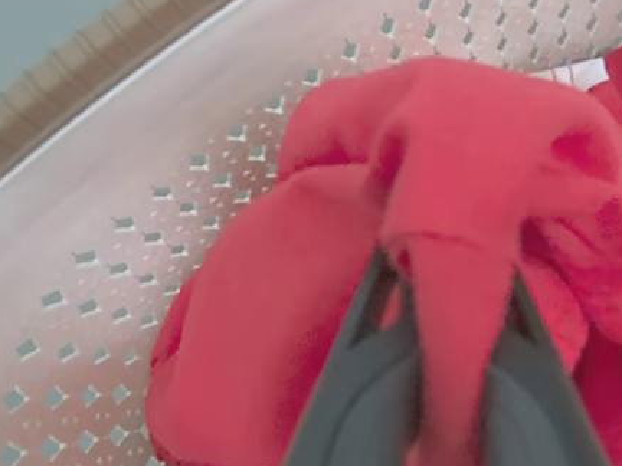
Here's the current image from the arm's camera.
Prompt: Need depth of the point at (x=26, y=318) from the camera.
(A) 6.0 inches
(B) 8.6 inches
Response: B

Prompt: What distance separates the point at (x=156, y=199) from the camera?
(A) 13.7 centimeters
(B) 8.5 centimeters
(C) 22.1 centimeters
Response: C

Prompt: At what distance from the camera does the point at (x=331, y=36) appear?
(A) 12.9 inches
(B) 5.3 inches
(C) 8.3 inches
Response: C

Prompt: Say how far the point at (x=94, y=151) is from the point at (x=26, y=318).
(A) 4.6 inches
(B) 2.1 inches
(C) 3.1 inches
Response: B

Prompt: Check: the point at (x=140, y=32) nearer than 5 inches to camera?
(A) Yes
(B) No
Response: B

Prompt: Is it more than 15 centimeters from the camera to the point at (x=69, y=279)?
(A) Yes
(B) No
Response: A

